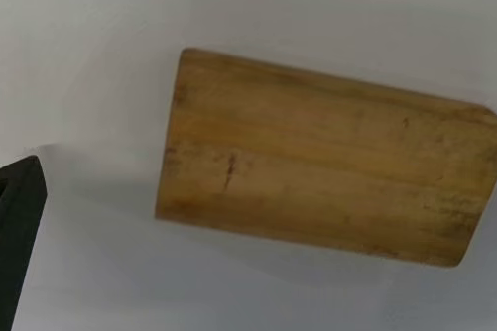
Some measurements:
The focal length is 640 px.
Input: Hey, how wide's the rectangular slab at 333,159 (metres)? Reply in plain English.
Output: Best guess: 0.034 meters.
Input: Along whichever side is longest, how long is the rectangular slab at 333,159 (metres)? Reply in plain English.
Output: Maybe 0.065 meters.
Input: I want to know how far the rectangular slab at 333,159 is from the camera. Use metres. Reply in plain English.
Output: 0.124 meters from the camera.
